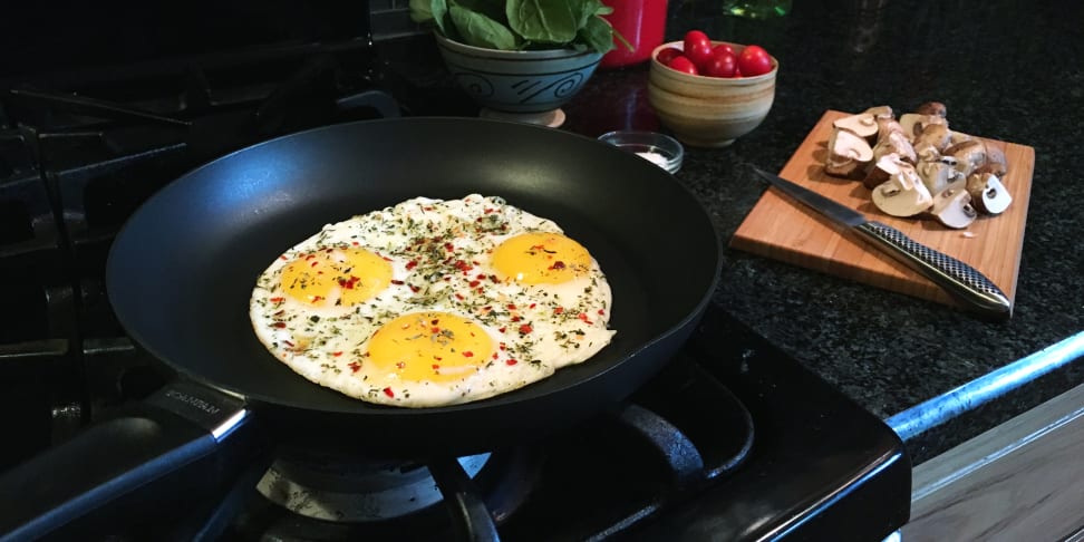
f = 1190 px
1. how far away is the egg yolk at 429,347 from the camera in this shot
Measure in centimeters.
59.5 centimeters
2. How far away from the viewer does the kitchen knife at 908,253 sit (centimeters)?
68.8 centimeters
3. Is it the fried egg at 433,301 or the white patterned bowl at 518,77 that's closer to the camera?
The fried egg
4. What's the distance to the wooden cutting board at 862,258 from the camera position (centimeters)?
70.5 centimeters
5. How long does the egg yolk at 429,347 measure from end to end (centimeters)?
6.2 centimeters
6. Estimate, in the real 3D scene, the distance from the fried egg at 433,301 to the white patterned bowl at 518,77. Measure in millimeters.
235 millimeters
